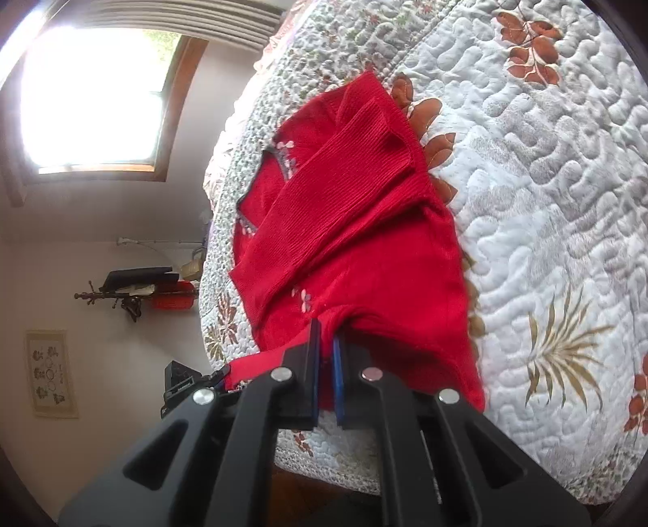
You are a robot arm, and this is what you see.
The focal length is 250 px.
Kindly provide the distance between pixel x=411, y=211 and pixel x=239, y=217.
A) 34.7 cm
B) 15.8 cm
A) 34.7 cm
Would you say pixel x=469, y=176 sits under 26 cm away from the camera?
A) No
B) Yes
B) Yes
For this image, determine the depth of pixel x=307, y=208.
A) 61.7 cm
B) 270.0 cm
C) 29.5 cm
D) 129.1 cm
C) 29.5 cm
How much extra depth does pixel x=169, y=183 have over pixel x=474, y=380?
A) 123.3 cm
B) 179.3 cm
B) 179.3 cm
What's the z-distance of pixel x=239, y=217 from the camera?
A) 70.6 cm
B) 28.5 cm
C) 18.1 cm
D) 44.9 cm
D) 44.9 cm
How far away from the viewer does pixel x=411, y=211 sit?
A) 67.5 cm
B) 36.8 cm
C) 20.0 cm
D) 124.0 cm
C) 20.0 cm
distance pixel x=469, y=176 and pixel x=273, y=213
A) 16.9 cm
B) 26.9 cm
B) 26.9 cm
How far into the scene is pixel x=273, y=213, counting from the camera?
A) 60.9 cm
B) 35.2 cm
B) 35.2 cm
